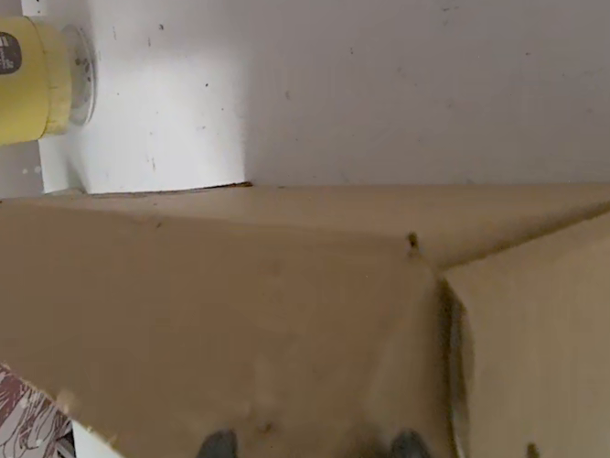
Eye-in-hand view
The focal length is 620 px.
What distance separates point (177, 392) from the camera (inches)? 4.9 inches.
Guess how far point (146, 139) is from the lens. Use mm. 519 millimetres.
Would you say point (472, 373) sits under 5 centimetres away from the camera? No.
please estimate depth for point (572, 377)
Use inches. 5.2 inches.
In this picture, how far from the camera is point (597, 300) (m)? 0.138 metres.
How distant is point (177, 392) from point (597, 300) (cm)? 9.0 centimetres.
